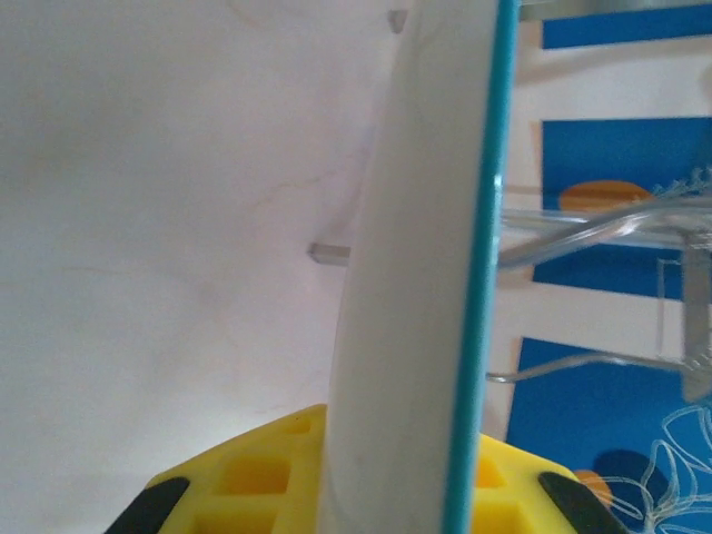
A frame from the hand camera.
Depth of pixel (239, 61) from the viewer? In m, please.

around 0.255 m

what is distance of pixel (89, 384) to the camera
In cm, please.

around 19.5 cm

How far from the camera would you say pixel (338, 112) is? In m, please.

around 0.365 m

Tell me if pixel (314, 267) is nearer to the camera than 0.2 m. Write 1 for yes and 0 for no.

0

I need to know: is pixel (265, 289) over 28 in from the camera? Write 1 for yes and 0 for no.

0

